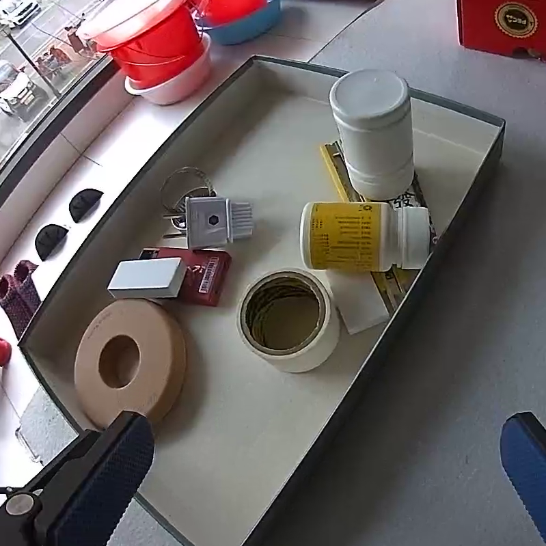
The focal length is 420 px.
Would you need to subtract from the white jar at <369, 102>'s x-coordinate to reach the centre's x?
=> Yes
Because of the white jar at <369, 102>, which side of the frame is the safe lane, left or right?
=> Left
